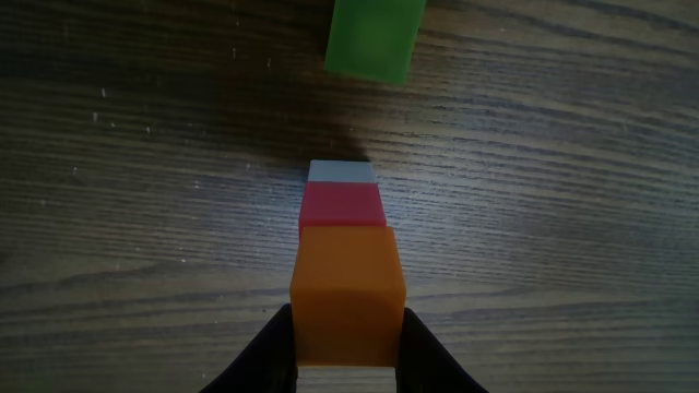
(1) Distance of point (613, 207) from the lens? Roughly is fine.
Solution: around 6in
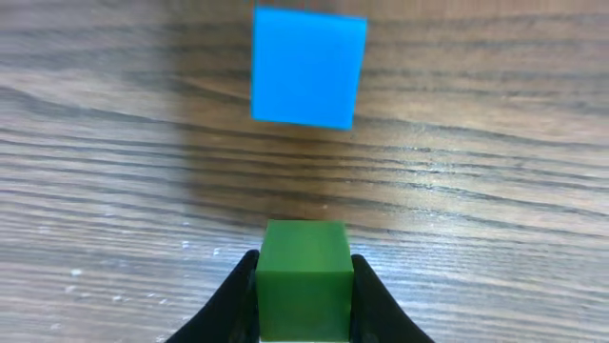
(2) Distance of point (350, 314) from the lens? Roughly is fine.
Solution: around 3in
